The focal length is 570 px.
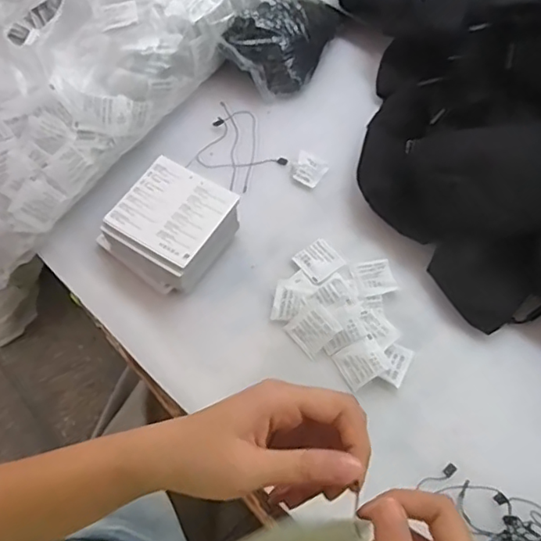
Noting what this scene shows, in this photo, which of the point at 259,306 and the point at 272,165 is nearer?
the point at 259,306

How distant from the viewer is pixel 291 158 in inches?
24.93

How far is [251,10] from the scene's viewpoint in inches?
25.43

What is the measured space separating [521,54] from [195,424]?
1.444 feet

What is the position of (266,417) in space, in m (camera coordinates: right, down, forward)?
(-0.002, 0.079, 0.306)

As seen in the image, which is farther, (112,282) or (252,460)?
(112,282)

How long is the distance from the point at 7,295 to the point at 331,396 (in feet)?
3.879

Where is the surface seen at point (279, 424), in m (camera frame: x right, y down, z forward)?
(0.005, 0.083, 0.311)

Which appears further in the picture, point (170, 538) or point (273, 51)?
point (273, 51)

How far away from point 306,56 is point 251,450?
1.659ft

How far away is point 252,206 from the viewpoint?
61.1cm

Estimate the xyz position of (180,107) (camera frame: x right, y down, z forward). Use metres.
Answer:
(-0.105, -0.190, 0.663)

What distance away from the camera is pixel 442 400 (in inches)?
19.74

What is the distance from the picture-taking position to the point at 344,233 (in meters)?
0.589

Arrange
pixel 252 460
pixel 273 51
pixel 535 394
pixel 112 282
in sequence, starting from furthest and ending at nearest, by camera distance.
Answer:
pixel 273 51 > pixel 112 282 > pixel 535 394 > pixel 252 460

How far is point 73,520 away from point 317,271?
31.3cm

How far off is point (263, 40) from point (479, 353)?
412 millimetres

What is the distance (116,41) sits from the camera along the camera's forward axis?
2.023 feet

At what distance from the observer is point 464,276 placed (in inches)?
20.60

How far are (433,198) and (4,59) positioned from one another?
458 mm

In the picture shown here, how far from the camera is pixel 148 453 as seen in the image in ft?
1.051

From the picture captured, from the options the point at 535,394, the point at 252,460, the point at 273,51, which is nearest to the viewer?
the point at 252,460

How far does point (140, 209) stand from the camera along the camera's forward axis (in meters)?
0.556
